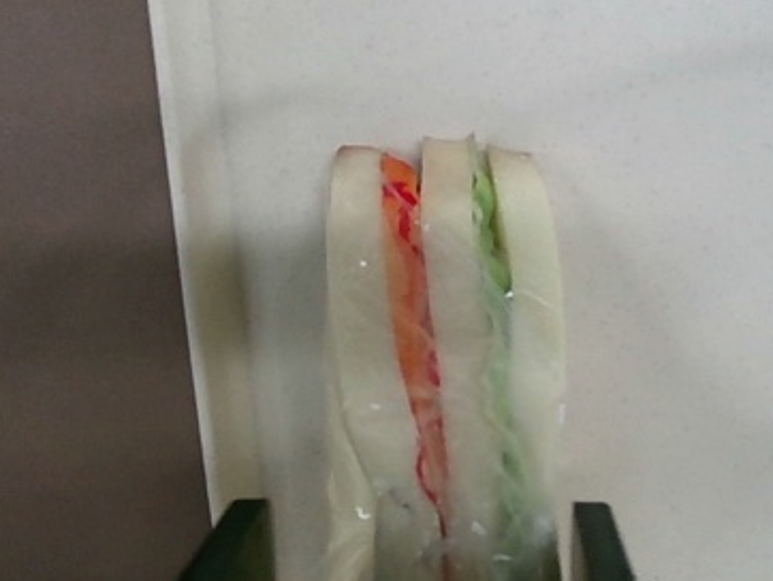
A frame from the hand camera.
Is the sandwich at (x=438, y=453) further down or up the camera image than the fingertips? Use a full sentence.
In the camera image, the sandwich at (x=438, y=453) appears further up.
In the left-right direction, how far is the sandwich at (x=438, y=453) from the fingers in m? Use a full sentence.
The side offset from the fingertips to the sandwich at (x=438, y=453) works out to 0.003 meters right.
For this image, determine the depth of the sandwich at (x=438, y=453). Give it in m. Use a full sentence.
Relative to the camera, the sandwich at (x=438, y=453) sits at a depth of 0.162 meters.
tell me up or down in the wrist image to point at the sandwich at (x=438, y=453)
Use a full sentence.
For the fingers to point right at the sandwich at (x=438, y=453), the wrist-cam view says move up.
